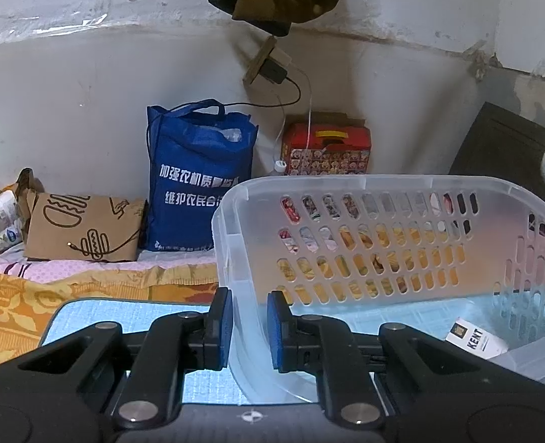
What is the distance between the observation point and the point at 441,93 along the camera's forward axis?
3.532 feet

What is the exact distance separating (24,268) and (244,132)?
1.885ft

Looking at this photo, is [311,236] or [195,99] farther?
[195,99]

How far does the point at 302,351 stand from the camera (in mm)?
95

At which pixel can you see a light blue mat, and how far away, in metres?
(128,312), 0.302 metres

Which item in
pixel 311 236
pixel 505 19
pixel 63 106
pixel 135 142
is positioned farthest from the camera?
pixel 505 19

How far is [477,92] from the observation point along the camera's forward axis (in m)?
1.116

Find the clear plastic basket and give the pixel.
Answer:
(424, 256)

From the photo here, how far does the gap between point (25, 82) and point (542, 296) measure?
1.000 metres

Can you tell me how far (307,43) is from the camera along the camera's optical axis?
884 millimetres

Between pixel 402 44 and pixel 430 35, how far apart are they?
0.377ft

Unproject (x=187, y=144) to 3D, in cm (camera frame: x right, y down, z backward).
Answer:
(-18.5, -16.8, -79.3)

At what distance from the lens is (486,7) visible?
95.7 cm

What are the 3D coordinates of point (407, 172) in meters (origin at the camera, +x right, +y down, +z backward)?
(0.450, -0.162, -1.190)

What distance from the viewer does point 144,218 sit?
35.92 inches

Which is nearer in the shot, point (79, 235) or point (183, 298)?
point (183, 298)

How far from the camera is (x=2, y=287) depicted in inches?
23.35

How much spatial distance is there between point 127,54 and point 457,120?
104.5 centimetres

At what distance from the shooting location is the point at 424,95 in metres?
1.062
